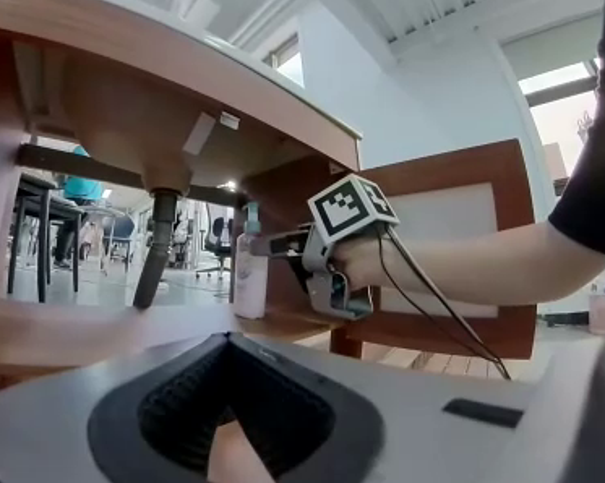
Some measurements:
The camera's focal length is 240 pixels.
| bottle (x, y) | (252, 276) |
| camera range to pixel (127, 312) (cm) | 30.9 |
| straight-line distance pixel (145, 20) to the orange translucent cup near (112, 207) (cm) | Not in this picture |
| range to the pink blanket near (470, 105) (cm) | Not in the image |
